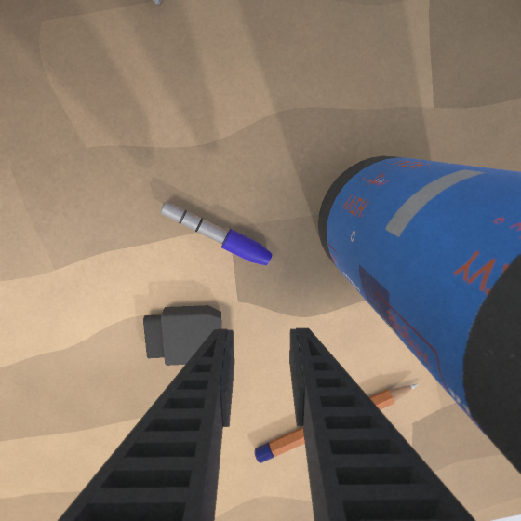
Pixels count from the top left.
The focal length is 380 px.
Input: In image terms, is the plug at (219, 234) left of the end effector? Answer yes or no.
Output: Yes.
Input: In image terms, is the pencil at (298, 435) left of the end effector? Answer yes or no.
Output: No.
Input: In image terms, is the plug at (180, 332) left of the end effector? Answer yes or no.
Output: Yes.
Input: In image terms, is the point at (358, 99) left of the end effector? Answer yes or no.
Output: No.
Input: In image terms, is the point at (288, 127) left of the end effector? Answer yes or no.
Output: No.
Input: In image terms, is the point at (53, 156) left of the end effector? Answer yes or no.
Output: Yes.
